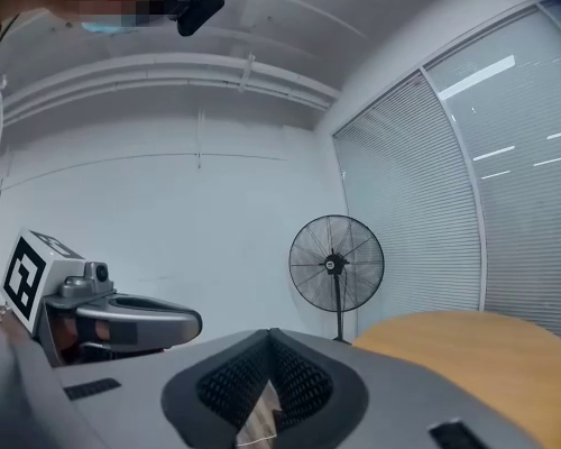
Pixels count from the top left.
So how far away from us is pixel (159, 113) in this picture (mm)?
Roughly 1454mm.
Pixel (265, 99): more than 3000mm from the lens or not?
Nope
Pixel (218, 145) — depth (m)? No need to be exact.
Looks like 1.67m.
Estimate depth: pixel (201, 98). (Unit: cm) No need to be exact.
About 169cm.
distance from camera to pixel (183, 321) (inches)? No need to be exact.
5in.
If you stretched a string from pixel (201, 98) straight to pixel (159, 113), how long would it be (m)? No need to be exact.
~0.52m
